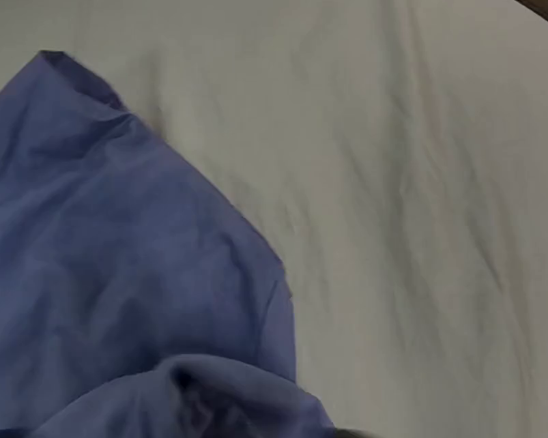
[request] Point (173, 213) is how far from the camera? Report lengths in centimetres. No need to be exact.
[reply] 21
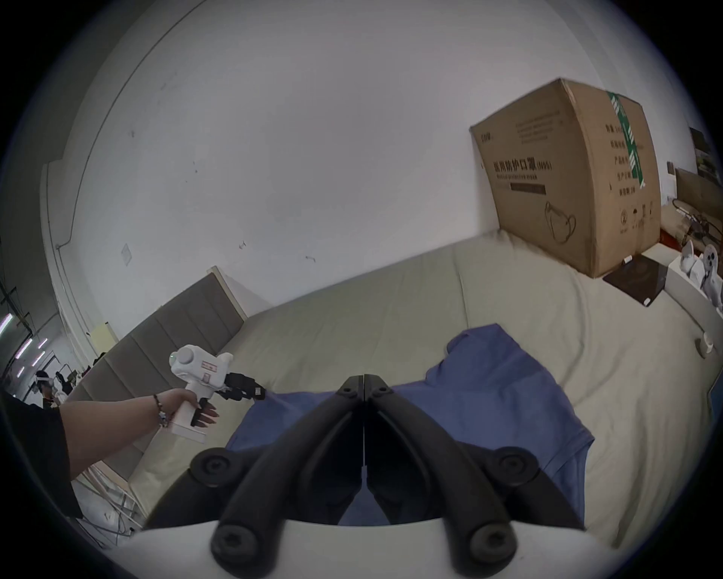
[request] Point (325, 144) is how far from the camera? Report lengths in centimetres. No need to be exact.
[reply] 80
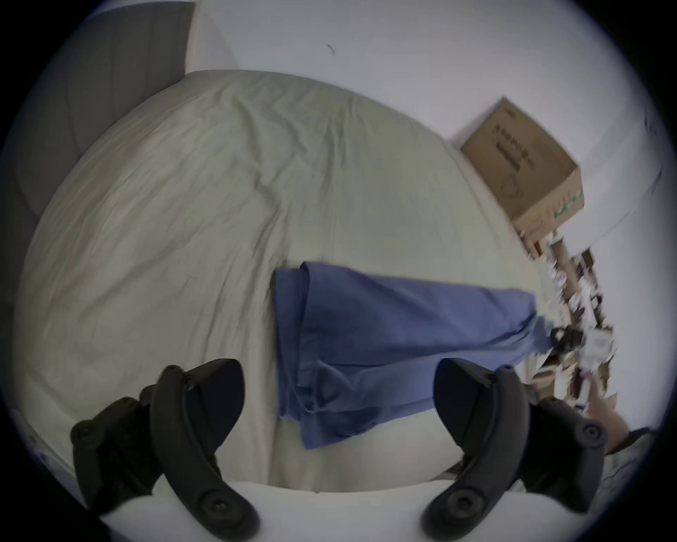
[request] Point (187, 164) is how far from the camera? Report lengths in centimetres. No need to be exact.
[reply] 20
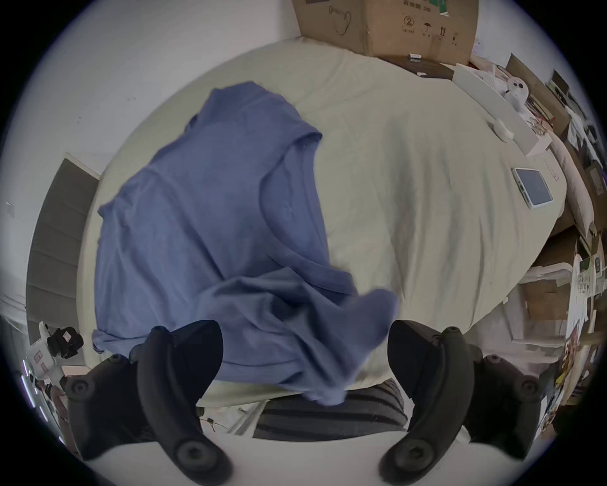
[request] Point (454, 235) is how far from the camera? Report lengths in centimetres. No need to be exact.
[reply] 15
